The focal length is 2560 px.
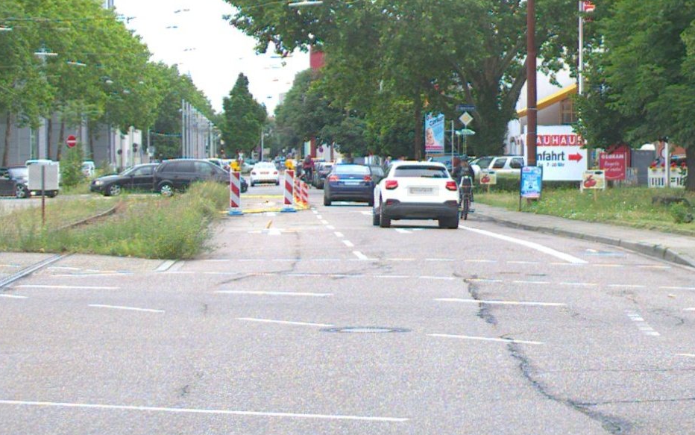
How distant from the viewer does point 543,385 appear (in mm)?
17538

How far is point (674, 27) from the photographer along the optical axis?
215 feet

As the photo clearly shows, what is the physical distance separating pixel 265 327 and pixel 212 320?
123 cm

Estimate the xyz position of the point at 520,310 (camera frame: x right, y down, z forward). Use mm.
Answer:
(1818, 963, 26716)

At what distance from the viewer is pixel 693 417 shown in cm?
1525

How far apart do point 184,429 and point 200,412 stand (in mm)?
1077

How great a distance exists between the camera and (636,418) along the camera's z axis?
15156mm

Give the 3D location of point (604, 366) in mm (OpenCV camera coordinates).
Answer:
(1918, 1105, 19032)

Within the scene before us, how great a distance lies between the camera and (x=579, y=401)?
53.3 feet

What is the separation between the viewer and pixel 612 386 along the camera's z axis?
17429 millimetres

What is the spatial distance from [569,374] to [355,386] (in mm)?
1763

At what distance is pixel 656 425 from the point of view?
48.5ft

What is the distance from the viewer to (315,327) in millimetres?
23421

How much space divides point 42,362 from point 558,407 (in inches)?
203

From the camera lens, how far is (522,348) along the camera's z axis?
20.8 metres

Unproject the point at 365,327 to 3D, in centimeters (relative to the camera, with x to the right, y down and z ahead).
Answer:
(17, 100, 2343)
